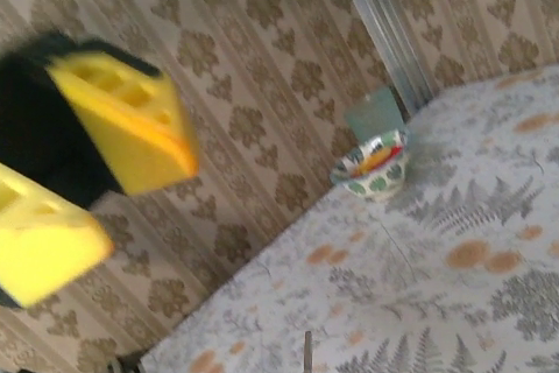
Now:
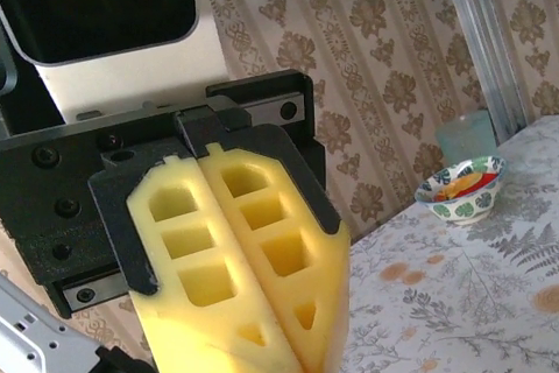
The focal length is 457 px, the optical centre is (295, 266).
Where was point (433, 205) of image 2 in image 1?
[348, 184]
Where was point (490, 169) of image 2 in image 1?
[399, 143]
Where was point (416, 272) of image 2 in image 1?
[339, 251]
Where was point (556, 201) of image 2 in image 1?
[461, 164]
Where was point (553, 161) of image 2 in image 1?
[457, 128]
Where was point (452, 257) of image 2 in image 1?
[372, 231]
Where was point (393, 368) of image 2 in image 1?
[322, 347]
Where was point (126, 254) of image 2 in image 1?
moved
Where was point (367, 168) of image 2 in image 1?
[286, 158]
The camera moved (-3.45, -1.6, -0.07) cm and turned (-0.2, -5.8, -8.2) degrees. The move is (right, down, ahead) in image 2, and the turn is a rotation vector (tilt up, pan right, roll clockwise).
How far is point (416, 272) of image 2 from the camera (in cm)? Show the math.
Match in image 1: (339, 251)
Lens distortion: small
With the camera's turn undone = (339, 251) rotated by (0.2, 5.8, 8.2) degrees = (388, 259)
Disparity in x = 388 - 416 = -28 px
Pixels from centre = 388 - 295 = 93 px
Depth = (focal length * move right - pixels from centre * move ahead) / disparity = (457 * (-3.45) - 93 * (-0.07)) / (-28) = (-1576.65 - (-6.51)) / (-28) = -1570.14 / (-28) = 56.1 cm
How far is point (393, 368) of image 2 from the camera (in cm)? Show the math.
Match in image 1: (322, 347)
Lens distortion: small
With the camera's turn undone = (322, 347) rotated by (0.2, 5.8, 8.2) degrees = (357, 353)
Disparity in x = 357 - 393 = -36 px
Pixels from centre = 357 - 295 = 62 px
Depth = (focal length * move right - pixels from centre * move ahead) / disparity = (457 * (-3.45) - 62 * (-0.07)) / (-36) = (-1576.65 - (-4.34)) / (-36) = -1572.31 / (-36) = 43.7 cm
